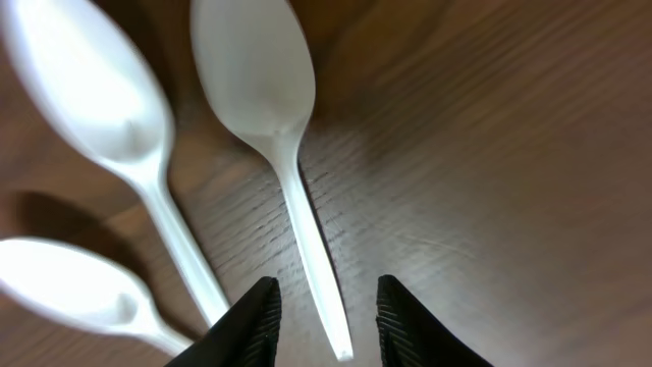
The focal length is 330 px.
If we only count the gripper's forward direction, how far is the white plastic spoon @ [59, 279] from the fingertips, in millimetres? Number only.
32
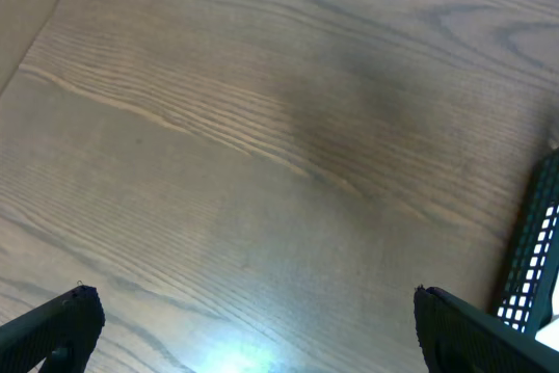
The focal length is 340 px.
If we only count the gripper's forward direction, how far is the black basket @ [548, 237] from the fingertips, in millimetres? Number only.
168
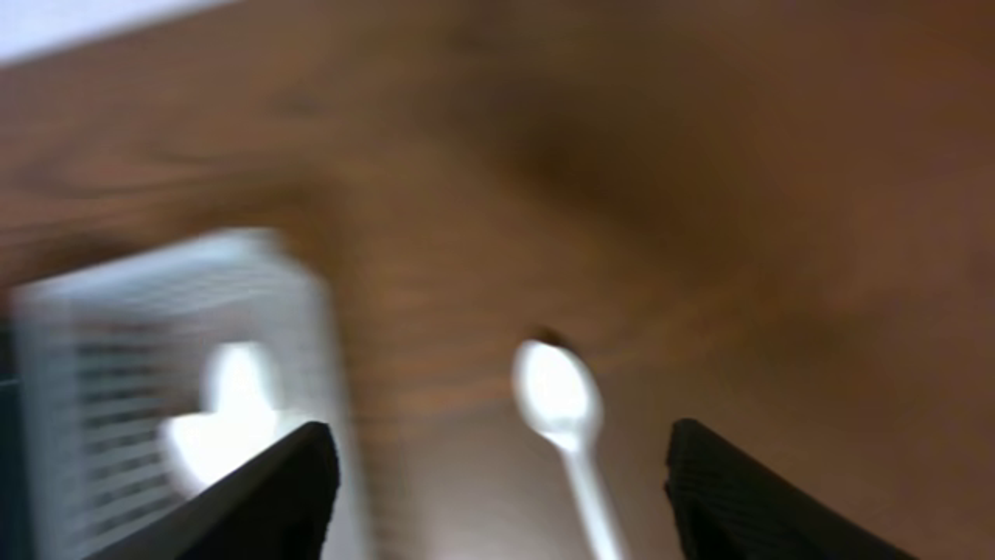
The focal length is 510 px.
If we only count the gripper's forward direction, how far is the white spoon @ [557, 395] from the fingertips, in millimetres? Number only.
187
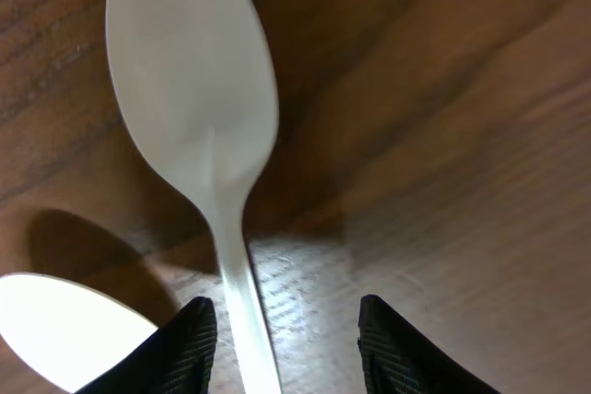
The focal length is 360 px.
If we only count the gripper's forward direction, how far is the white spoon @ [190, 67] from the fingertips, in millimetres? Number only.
19
